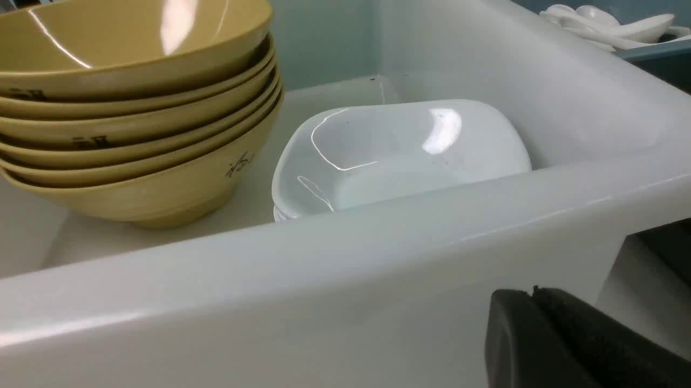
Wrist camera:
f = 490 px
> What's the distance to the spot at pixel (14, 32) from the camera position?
The estimated depth of the spot at pixel (14, 32) from the camera is 0.35 m.
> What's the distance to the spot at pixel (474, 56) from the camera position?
The estimated depth of the spot at pixel (474, 56) from the camera is 0.32 m.
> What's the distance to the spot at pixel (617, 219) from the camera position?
The estimated depth of the spot at pixel (617, 219) from the camera is 0.14 m.
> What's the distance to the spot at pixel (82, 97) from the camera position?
The estimated depth of the spot at pixel (82, 97) from the camera is 0.27 m.
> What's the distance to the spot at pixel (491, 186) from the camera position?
The estimated depth of the spot at pixel (491, 186) from the camera is 0.15 m.
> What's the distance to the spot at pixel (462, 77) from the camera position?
The estimated depth of the spot at pixel (462, 77) from the camera is 0.34 m.
